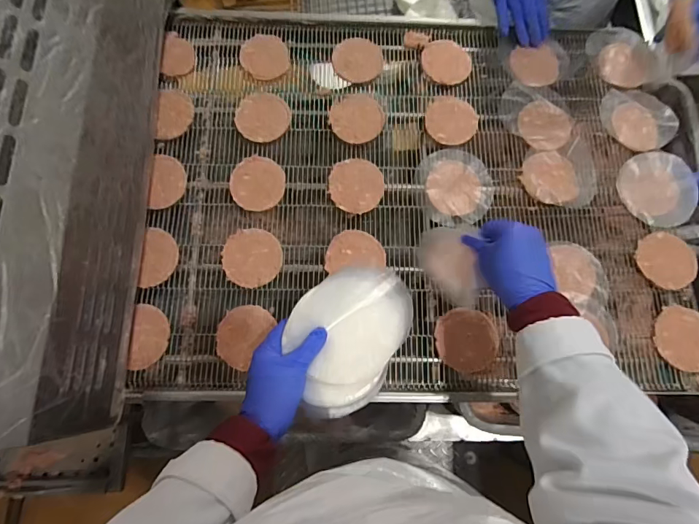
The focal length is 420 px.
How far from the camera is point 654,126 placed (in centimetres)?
66.5

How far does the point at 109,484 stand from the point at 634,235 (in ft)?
3.298

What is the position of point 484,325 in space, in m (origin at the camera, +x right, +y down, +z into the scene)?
(0.185, 0.087, 0.575)

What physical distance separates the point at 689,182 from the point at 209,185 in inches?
29.17

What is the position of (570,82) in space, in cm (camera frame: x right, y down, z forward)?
(37.1, -30.1, 70.0)

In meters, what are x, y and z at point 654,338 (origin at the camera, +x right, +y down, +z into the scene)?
(0.426, 0.107, 0.584)

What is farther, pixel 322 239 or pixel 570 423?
pixel 322 239

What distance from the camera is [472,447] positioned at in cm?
123.9

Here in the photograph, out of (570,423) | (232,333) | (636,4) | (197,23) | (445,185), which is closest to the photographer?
(570,423)

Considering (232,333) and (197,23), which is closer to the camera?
(232,333)

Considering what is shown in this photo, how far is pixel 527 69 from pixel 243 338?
62.6cm

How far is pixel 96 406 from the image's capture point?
0.456 m

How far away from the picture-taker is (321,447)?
2.493 ft

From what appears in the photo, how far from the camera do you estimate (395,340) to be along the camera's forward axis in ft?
1.538

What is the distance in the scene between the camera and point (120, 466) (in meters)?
0.802

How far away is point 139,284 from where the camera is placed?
576 mm

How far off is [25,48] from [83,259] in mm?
211

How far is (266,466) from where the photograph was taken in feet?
1.376

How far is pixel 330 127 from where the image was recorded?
660 mm

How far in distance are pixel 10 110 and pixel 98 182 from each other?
0.100 meters

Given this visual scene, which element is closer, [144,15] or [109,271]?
[109,271]

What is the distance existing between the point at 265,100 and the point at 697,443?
934mm

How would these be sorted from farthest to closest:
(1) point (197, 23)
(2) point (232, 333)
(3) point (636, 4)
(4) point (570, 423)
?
(3) point (636, 4) → (1) point (197, 23) → (2) point (232, 333) → (4) point (570, 423)
